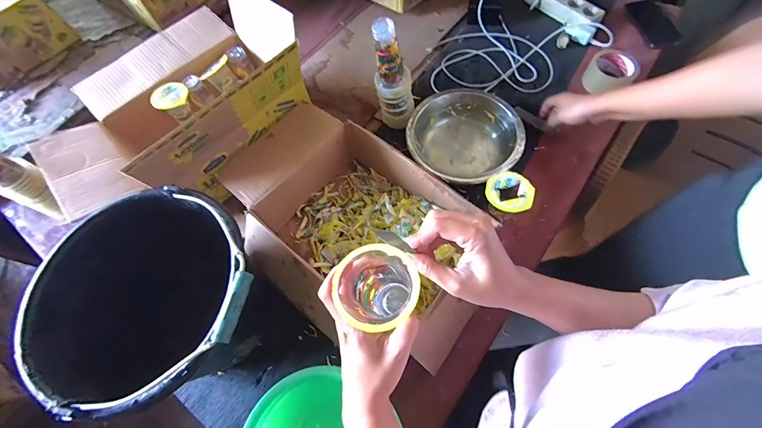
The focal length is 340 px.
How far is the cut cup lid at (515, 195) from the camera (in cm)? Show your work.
Opposite edges: (484, 192), (535, 192)
True size ≈ 8.5 cm
Size in the image = 535 - 484 = 51 px
Depth = focal length · true size / size in the image = 340 · 8.5 / 51 = 56.7 cm
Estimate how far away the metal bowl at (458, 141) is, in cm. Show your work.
Opposite edges: (405, 136), (525, 136)
True size ≈ 24.6 cm
Size in the image = 525 - 405 = 120 px
Depth = focal length · true size / size in the image = 340 · 24.6 / 120 = 69.7 cm
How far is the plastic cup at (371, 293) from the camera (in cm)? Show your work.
Opposite edges: (376, 243), (376, 333)
True size ≈ 9.1 cm
Size in the image = 333 - 243 = 90 px
Depth = focal length · true size / size in the image = 340 · 9.1 / 90 = 34.4 cm
